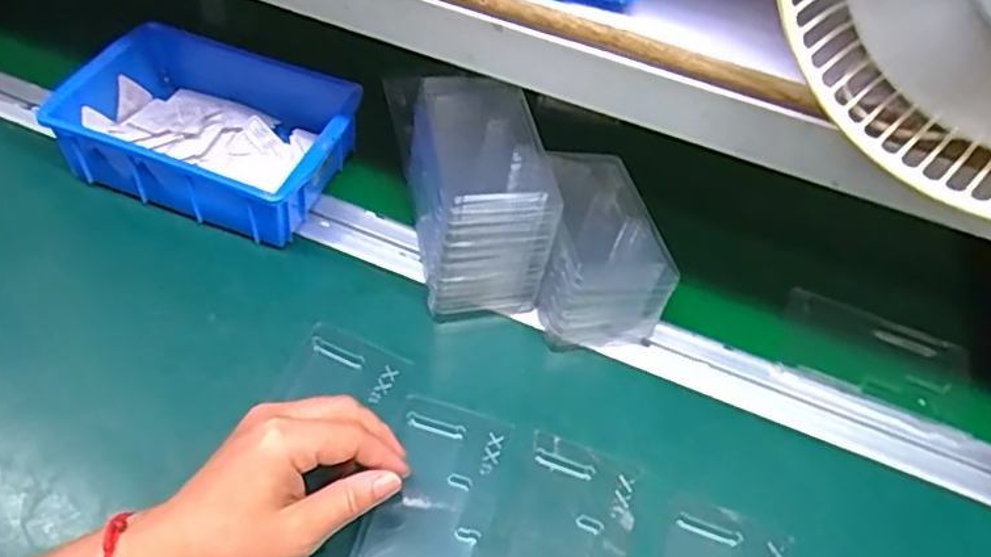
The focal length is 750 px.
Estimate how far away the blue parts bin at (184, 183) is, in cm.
59.2
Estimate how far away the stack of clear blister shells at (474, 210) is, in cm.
53.2
